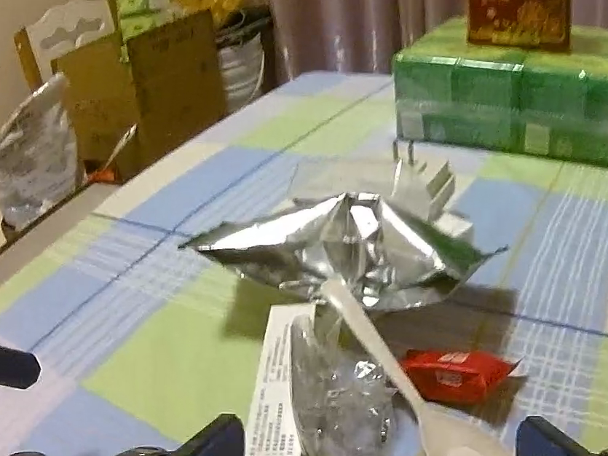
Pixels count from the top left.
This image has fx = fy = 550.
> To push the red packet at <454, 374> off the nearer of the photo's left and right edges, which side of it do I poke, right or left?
Left
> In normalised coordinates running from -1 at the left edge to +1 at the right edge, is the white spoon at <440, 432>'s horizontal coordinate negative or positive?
Positive
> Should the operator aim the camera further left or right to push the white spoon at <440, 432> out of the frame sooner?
Left
